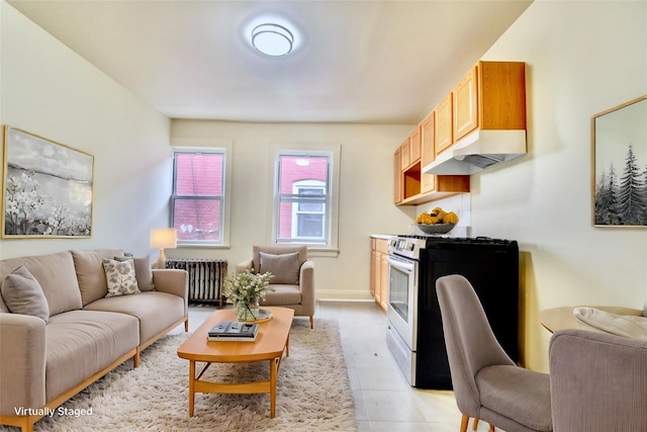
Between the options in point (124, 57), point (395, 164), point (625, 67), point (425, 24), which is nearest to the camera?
point (625, 67)

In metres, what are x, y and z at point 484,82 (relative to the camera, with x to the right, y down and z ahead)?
(1.14, -0.94, 2.24)

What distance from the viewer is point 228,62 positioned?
3.01 metres

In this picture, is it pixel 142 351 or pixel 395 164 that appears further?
pixel 395 164

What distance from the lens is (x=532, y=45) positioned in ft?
7.18

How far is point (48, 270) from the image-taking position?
7.59 feet

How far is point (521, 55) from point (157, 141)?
428cm

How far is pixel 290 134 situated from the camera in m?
4.83

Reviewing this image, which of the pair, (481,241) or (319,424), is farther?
(481,241)

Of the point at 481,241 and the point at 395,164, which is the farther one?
the point at 395,164

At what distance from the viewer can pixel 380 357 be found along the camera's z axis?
2709mm

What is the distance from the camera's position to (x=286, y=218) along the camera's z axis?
193 inches

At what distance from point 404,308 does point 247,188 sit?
10.3 ft

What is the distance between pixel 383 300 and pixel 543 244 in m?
2.20

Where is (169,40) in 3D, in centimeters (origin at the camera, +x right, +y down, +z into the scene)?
(-131, -149, 271)

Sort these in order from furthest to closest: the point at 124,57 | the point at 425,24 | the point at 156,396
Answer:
the point at 124,57
the point at 425,24
the point at 156,396

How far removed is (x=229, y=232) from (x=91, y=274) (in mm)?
2148

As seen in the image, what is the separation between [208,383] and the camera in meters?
1.82

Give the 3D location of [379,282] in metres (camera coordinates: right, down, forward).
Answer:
(0.73, 0.87, 4.15)

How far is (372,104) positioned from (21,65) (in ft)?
10.8

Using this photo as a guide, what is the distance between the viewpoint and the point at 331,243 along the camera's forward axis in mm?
4781

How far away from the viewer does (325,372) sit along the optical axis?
2330 mm

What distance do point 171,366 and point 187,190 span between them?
3.05 meters
